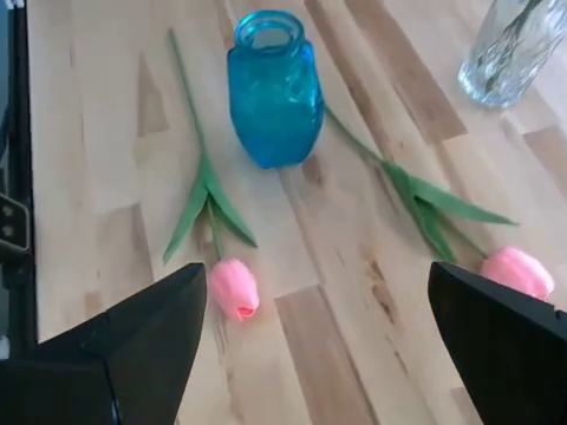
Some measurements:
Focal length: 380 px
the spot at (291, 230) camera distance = 32.6 centimetres.
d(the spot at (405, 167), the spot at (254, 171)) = 13.7 centimetres.
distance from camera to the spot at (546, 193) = 32.9 centimetres.
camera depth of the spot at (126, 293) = 30.8 centimetres.
